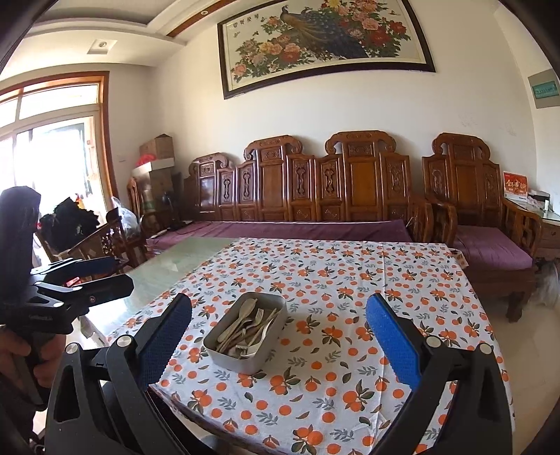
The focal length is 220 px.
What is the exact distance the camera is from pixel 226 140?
1.848m

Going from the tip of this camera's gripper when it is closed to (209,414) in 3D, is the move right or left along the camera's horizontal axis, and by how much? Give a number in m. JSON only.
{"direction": "left", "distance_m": 0.124}

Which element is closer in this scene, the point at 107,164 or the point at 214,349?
the point at 214,349

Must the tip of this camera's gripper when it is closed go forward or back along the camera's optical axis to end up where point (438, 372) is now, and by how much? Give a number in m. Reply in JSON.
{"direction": "back", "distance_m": 0.084}

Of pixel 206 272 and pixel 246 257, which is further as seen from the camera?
pixel 246 257

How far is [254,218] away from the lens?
182.2cm

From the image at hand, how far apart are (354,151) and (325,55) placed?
2.728ft

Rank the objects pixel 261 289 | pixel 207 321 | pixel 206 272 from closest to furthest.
pixel 207 321
pixel 261 289
pixel 206 272

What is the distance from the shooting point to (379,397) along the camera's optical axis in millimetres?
263

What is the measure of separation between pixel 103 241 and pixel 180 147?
144.5cm

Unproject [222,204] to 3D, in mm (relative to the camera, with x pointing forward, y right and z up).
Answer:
(1957, -531, 299)

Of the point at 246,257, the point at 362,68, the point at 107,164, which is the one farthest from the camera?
the point at 107,164

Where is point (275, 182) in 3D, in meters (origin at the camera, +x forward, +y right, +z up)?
(1.699, -0.026, 0.432)

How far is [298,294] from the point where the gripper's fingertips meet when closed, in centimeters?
49.3

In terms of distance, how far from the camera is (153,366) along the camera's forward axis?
2.50 inches

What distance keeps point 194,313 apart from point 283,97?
1676mm

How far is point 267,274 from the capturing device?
731 millimetres

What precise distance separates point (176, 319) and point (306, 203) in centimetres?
157.1

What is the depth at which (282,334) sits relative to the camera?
461 mm

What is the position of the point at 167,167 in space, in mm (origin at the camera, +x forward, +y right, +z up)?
(2003, -1194, 735)

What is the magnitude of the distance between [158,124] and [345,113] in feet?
7.092

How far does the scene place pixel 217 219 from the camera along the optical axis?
2001mm

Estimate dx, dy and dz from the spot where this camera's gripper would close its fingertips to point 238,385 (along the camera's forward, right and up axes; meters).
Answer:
(0.207, -0.078, -0.249)

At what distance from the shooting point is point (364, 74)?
1186mm

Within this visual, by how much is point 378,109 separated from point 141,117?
102.53 inches

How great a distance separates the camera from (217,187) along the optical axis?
1.961 meters

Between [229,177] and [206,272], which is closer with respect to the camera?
[206,272]
